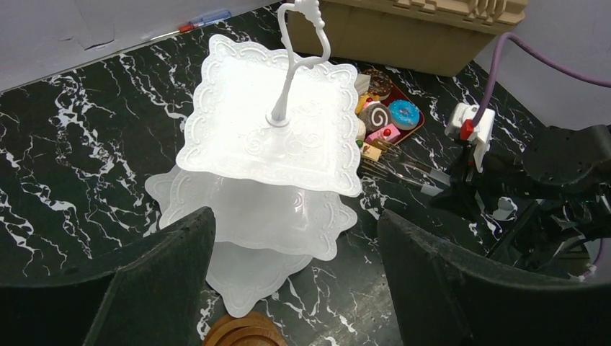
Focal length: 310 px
Please compare the chocolate donut near (380,83) and the white three-tier stand and say which is nearer to the camera.
The closer one is the white three-tier stand.
How far does the tan toolbox lie from the point of view of this shot? Answer in centimeters. No need to be exact.
Its depth is about 61 cm.
Tell me the width of the blue donut near (403,109) in the real world. Answer in centimeters. No need to be exact.
I'd put it at 6 cm.
i need the depth for the blue donut near (403,109)
Answer in centimeters. No need to be exact.
Somewhere near 59 cm.
